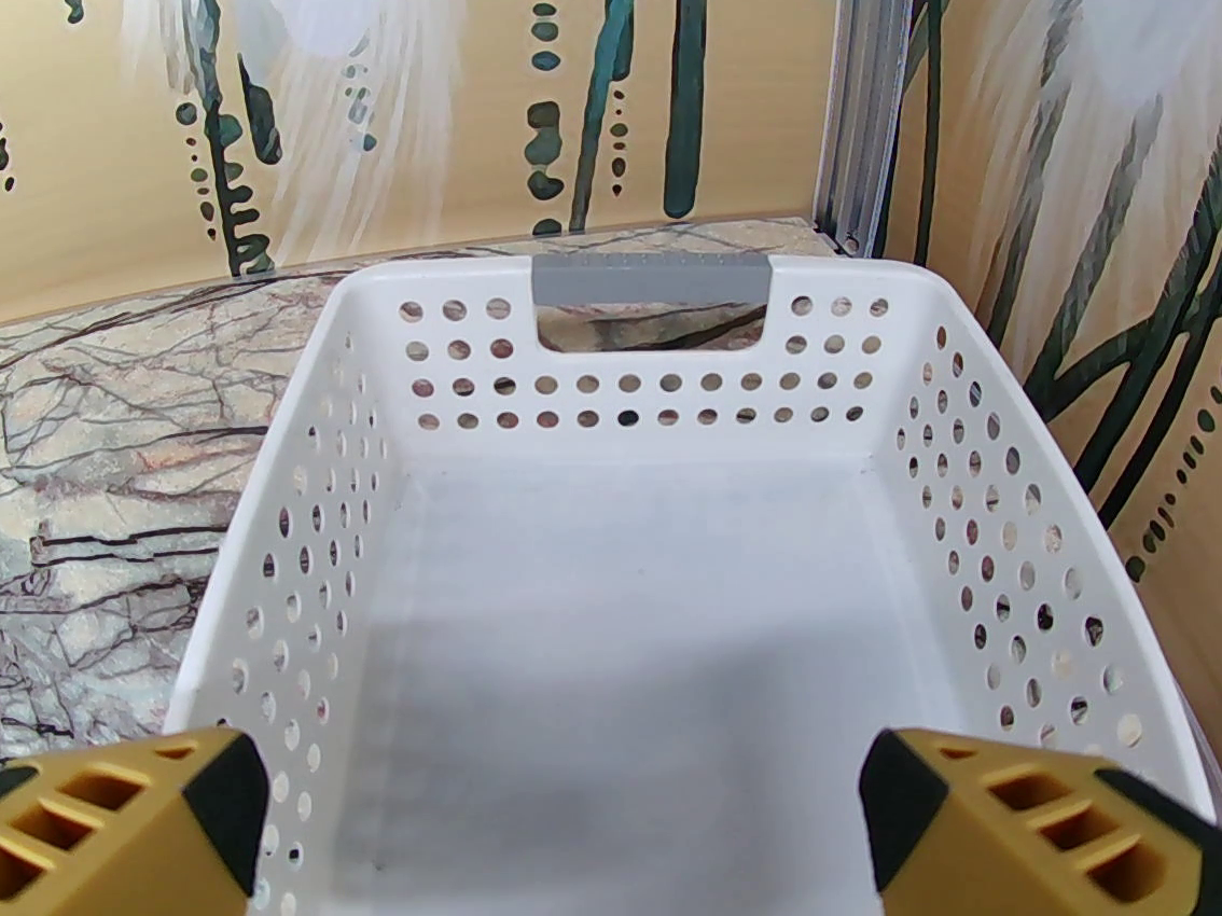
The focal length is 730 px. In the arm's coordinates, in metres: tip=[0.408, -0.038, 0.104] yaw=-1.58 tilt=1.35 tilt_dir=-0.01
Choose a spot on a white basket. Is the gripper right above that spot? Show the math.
White basket: pixel (649, 279)
Spot straight below the gripper: (585, 862)
Gap right in the picture ≈ 0.025 m
Gap up in the picture ≈ 0.161 m
Picture right, in the arm's axes = (cos(yaw), sin(yaw)) = (cos(-1.58), sin(-1.58)) = (-0.009, -1.000)
Picture up, in the arm's axes = (-sin(yaw), cos(yaw)) = (1.000, -0.009)
Move = gap right × picture right + gap up × picture up = 0.025 × (-0.009, -1.000) + 0.161 × (1.000, -0.009) = (0.161, -0.026) m
Goal = tip + move = (0.408, -0.038) + (0.161, -0.026) = (0.569, -0.064) m
Distance to move = √(0.161² + (-0.026)²) = 0.163 m
Lined up (within 0.02 m)? 0.163 ≥ 0.02, so no
